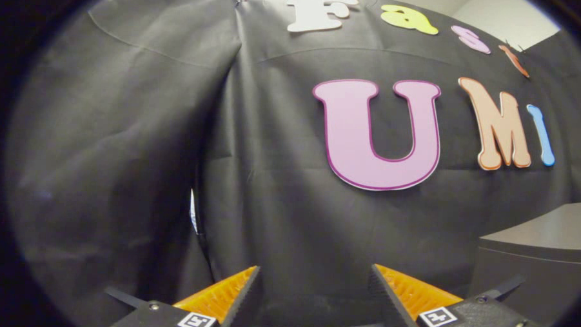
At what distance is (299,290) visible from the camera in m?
0.388

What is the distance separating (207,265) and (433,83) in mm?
737

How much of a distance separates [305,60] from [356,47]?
152mm

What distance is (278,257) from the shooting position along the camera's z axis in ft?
1.349

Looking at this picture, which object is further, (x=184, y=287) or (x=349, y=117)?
(x=349, y=117)

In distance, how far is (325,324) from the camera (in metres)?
0.351

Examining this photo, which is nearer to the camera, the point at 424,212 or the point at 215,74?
the point at 424,212

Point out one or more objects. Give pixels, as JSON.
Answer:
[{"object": "grey cabinet", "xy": [552, 233]}]

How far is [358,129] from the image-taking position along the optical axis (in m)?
0.442

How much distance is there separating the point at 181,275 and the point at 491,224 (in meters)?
0.725

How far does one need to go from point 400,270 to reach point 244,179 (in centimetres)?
41.4

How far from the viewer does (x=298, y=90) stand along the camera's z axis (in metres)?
0.494

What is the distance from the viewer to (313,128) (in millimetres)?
469

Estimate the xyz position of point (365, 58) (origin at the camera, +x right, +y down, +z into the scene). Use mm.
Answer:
(184, -328, 473)

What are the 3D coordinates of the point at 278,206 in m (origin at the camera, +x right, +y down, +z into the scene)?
(-0.027, 0.103, 0.440)

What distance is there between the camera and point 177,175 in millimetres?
352

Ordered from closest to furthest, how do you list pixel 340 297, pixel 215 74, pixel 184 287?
pixel 184 287
pixel 340 297
pixel 215 74

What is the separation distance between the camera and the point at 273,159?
46.7cm
